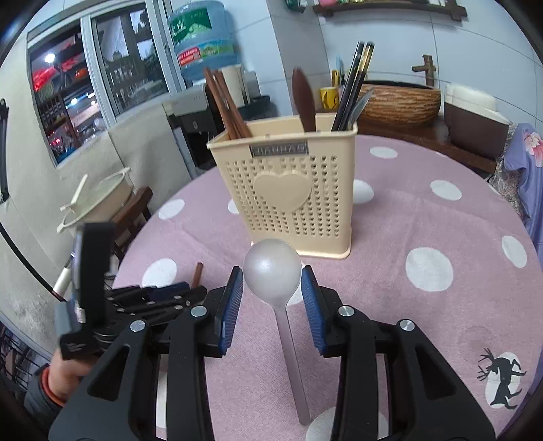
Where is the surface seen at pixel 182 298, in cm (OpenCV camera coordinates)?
(-9.1, 8.0, 18.7)

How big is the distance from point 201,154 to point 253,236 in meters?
0.876

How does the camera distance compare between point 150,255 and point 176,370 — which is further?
point 150,255

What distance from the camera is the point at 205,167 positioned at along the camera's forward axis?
3.323 feet

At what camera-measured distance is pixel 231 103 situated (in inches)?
8.57

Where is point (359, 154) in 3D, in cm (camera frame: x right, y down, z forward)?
(20.6, -15.2, 44.6)

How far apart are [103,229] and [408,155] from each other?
55.8 cm

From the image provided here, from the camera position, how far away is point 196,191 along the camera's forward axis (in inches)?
18.42

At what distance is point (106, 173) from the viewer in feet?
2.330

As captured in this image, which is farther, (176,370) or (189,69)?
(189,69)

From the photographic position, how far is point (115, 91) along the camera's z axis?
0.644 meters

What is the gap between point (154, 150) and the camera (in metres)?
0.860

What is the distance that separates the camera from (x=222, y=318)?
0.243 ft

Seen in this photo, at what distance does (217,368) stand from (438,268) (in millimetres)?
275

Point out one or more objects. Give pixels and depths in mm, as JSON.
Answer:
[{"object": "dark wooden spoon", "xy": [303, 98], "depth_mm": 139}, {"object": "silvery metal spoon", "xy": [273, 271], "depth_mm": 123}, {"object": "upright cream plastic utensil holder", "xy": [288, 190], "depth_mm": 198}]

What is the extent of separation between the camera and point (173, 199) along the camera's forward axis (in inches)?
18.50

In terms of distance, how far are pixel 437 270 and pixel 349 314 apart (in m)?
0.206
